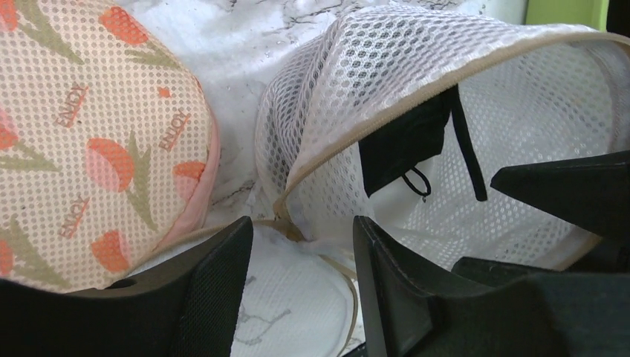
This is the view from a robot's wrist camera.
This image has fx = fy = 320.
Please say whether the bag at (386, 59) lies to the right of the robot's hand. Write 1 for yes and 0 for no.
1
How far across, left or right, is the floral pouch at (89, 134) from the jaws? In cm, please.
10.5 cm left, more or less.
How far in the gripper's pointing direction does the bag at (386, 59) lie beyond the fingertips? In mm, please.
Estimated 29 mm.
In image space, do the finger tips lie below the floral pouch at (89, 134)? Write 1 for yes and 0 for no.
1.
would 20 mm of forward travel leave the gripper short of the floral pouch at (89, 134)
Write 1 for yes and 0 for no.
1
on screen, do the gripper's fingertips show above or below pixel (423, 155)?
The gripper's fingertips appear below pixel (423, 155) in the photo.
